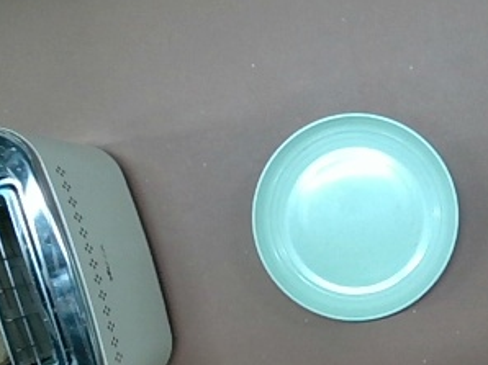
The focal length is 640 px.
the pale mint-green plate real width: 7.8 inches
